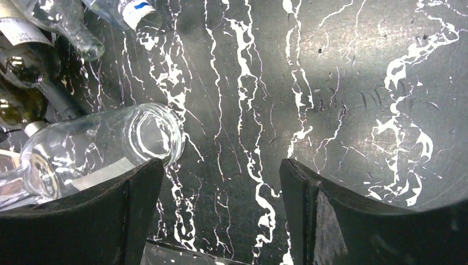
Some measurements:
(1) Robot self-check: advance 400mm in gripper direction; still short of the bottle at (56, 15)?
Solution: no
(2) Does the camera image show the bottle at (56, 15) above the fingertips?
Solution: Yes.
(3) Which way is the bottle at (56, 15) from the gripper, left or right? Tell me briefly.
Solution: To reach the bottle at (56, 15), the hand has to go left.
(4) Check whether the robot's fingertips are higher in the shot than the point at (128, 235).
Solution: Yes.
